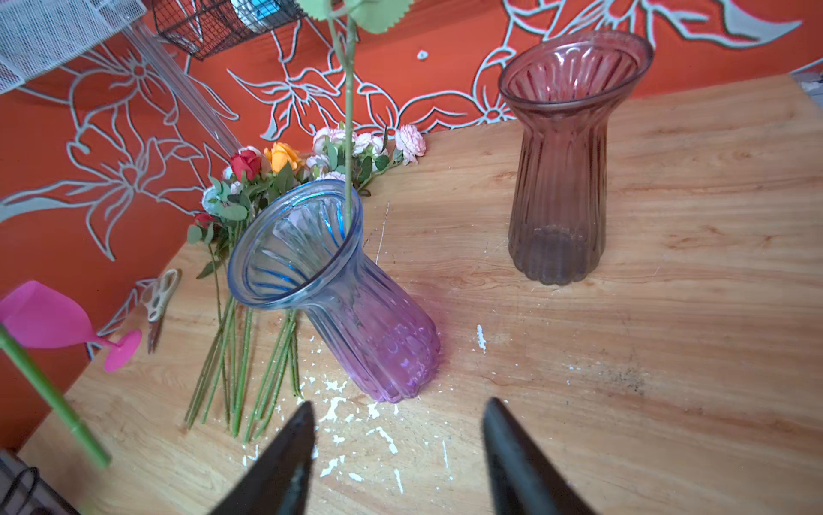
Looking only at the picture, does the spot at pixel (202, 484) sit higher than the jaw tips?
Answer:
No
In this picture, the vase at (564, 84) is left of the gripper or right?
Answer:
Right
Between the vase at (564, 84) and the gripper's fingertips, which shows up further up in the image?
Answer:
The vase at (564, 84)
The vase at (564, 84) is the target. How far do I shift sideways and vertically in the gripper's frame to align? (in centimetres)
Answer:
Right 13.8 centimetres / up 9.7 centimetres
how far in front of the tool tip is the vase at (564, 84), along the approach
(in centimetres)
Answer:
About 22.1 centimetres
